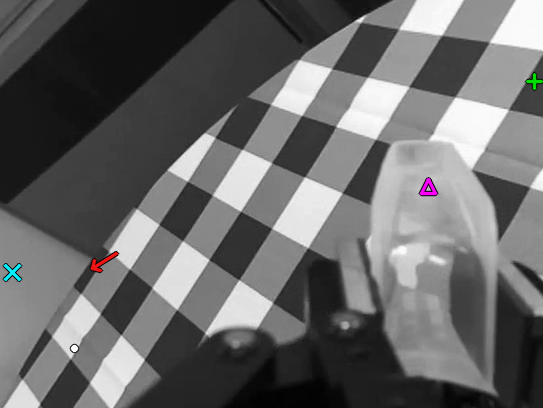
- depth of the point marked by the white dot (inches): 24.4
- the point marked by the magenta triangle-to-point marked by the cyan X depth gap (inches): 40.9
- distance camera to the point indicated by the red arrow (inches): 26.0
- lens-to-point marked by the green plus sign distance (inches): 17.2
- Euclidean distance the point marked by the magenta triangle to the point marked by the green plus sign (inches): 11.6
